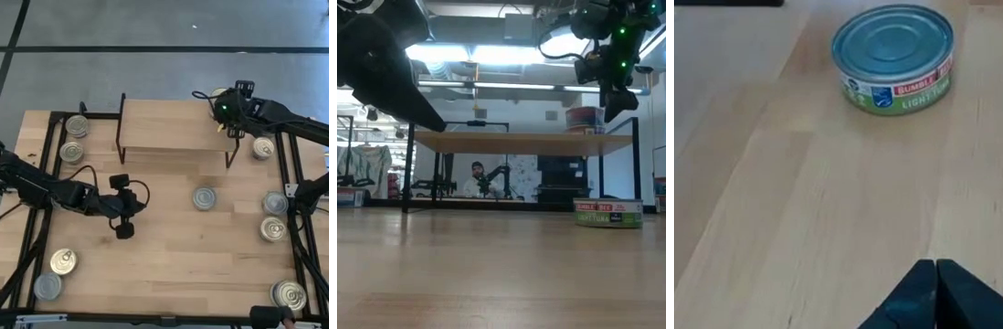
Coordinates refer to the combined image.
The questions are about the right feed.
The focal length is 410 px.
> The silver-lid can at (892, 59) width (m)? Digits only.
0.080
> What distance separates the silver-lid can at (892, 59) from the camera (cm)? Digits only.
27.0
